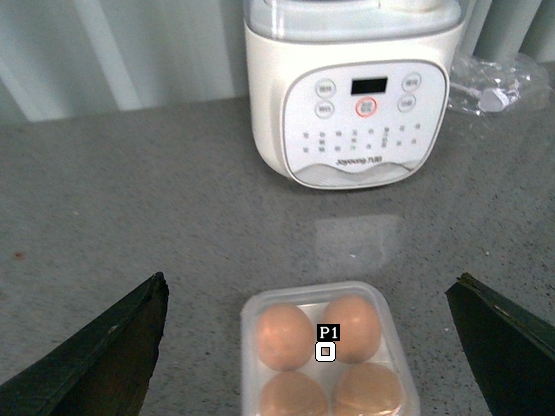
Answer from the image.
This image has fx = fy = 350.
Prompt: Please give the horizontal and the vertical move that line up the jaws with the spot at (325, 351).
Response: 2.2 centimeters to the right / 11.8 centimeters down

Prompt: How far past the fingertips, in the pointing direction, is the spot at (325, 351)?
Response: 7.0 centimeters

